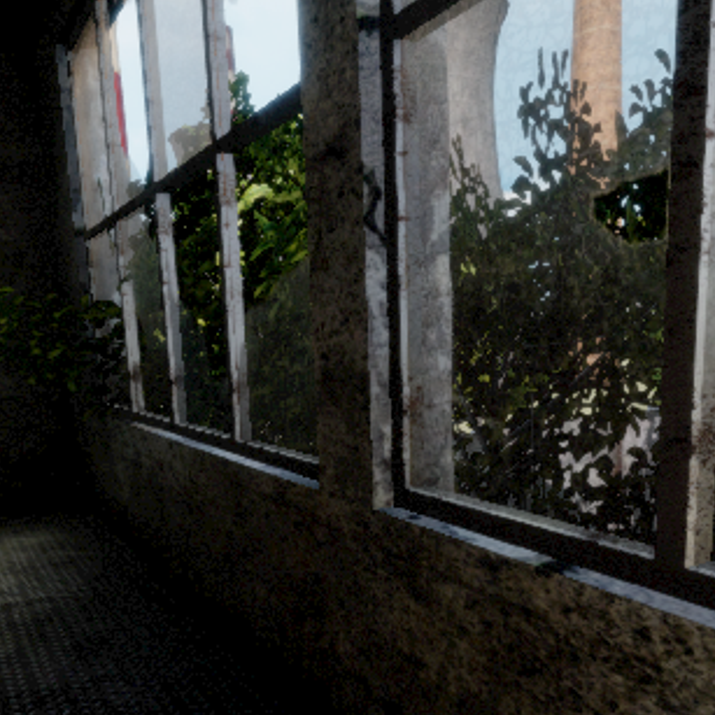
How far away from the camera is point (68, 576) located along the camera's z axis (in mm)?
4455

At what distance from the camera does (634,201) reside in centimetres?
570

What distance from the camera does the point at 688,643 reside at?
1318 mm

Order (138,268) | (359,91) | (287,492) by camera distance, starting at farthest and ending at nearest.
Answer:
(138,268) → (287,492) → (359,91)

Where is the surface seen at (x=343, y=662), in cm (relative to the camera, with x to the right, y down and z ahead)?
(-5, 105, 243)

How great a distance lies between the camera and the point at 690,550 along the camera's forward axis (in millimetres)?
1409

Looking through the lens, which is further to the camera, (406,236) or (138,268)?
(138,268)

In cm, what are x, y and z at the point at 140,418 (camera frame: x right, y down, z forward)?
(-141, 41, 474)

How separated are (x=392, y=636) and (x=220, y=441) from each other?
1.62 m

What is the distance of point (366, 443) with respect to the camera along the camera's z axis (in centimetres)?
223

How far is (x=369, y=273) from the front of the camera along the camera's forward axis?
220cm

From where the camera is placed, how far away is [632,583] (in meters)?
1.51

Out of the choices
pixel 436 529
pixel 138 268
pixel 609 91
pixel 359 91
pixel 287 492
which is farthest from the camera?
pixel 609 91

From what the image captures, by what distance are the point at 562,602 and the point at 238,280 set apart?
7.18 feet

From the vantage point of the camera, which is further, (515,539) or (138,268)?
(138,268)

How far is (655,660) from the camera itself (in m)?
1.37

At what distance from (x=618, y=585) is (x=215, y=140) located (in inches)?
99.4

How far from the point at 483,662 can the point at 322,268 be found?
1273mm

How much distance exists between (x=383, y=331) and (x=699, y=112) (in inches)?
40.6

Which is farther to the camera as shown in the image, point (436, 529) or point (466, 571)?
point (436, 529)

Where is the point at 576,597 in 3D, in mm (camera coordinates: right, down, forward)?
(458, 510, 1539)

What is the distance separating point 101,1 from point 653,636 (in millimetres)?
4861

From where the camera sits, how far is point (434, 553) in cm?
196
